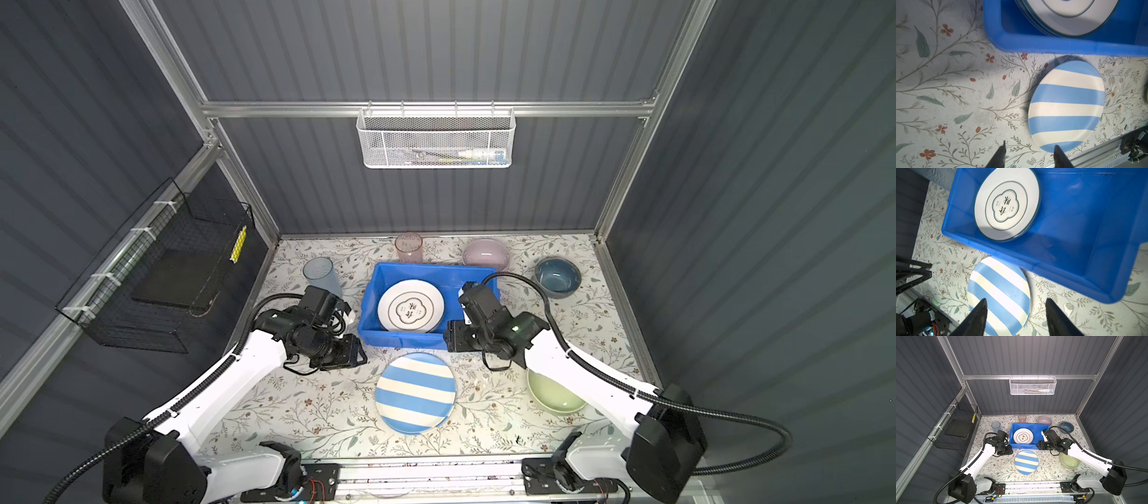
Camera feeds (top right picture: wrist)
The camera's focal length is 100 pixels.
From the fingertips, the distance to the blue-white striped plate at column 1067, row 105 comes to 16.5cm.
